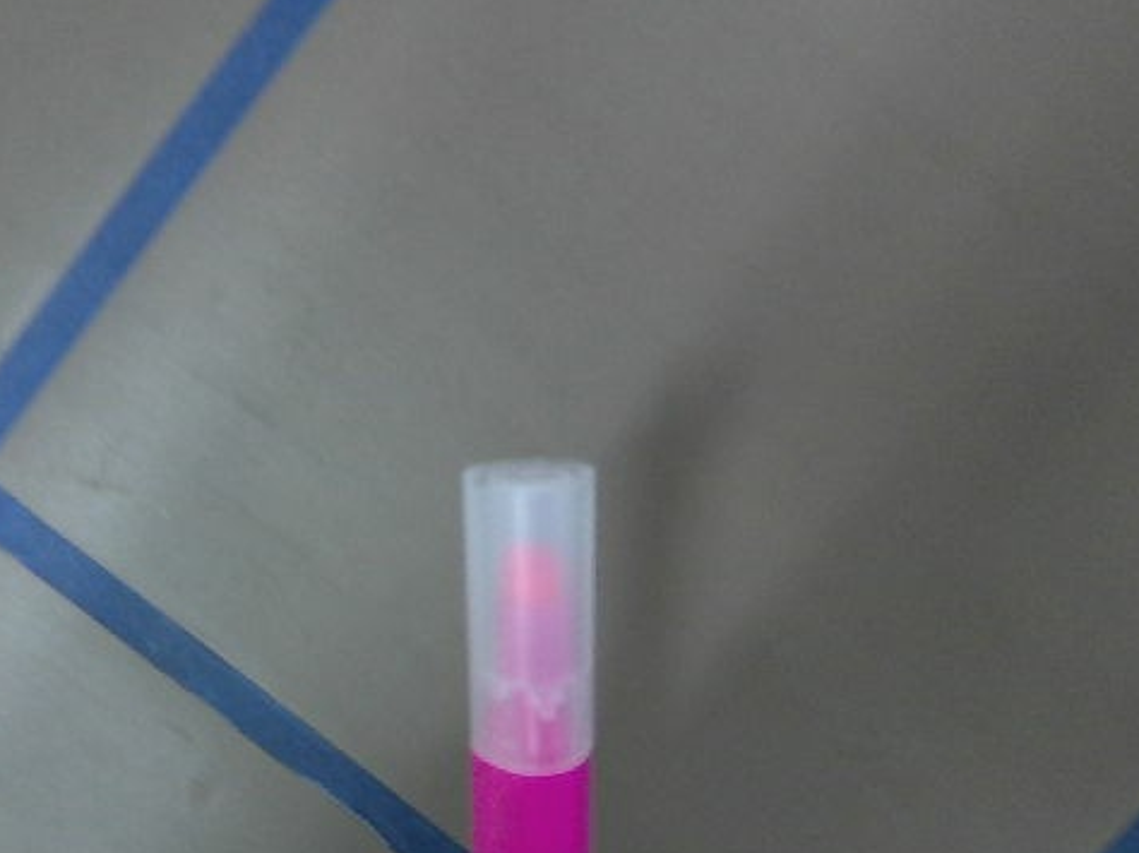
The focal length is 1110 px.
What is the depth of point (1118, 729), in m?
0.22
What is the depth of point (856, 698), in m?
0.23
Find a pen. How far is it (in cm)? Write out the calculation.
Position in the image: (527, 510)
Opposite edges: (474, 797), (587, 797)
Size in pixels = 587 - 474 = 113 px
Actual size ≈ 1.4 cm
Distance from the camera = focal length * actual size / size in pixels = 1110 * 1.4 / 113 = 13.8 cm
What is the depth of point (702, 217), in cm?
21.4
